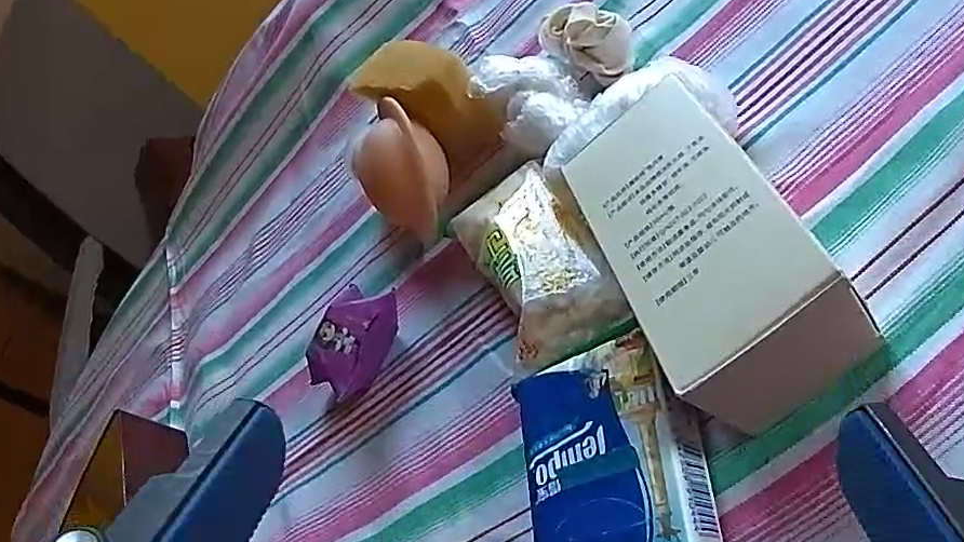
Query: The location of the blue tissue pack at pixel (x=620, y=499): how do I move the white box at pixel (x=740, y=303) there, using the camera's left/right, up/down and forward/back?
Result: Left 1.0 inches / down 2.3 inches / forward 0.7 inches
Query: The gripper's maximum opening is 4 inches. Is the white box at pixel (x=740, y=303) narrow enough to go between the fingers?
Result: Yes
